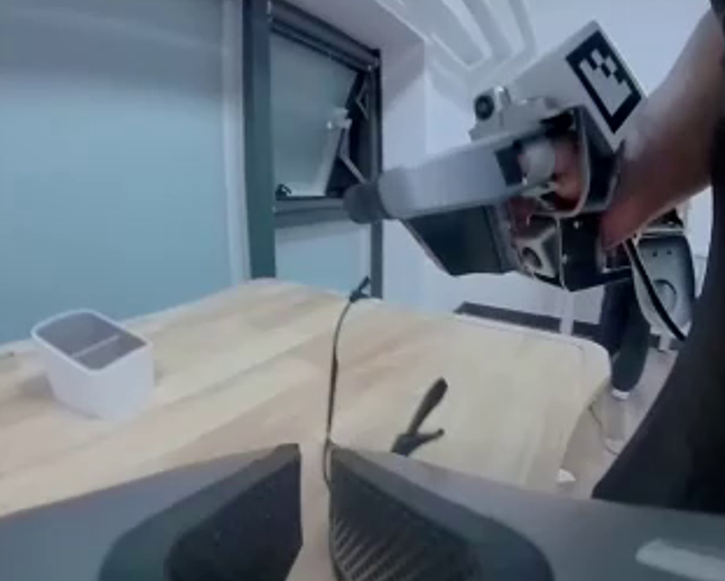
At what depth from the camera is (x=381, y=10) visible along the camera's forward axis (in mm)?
1375

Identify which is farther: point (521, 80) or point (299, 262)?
point (299, 262)

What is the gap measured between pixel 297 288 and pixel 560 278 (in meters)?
0.70

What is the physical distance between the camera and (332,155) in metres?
1.90

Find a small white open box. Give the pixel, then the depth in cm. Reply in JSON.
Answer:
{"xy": [92, 358], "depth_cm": 33.1}

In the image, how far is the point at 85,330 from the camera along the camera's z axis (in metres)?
0.37

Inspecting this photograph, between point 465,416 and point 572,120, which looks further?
point 465,416

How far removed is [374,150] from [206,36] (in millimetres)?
1113

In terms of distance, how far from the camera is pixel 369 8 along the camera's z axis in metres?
1.34

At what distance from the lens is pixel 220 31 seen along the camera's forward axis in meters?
1.04

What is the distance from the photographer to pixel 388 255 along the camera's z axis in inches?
82.15

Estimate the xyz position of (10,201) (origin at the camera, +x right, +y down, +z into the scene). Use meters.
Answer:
(-0.874, -0.222, 0.610)

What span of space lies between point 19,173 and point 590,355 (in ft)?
4.21

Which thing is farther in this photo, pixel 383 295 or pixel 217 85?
pixel 383 295

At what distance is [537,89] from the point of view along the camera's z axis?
19.4 cm

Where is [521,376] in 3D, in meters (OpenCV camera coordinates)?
(0.211, 0.114, 0.449)

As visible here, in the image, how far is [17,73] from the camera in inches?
21.33

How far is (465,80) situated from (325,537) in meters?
2.99
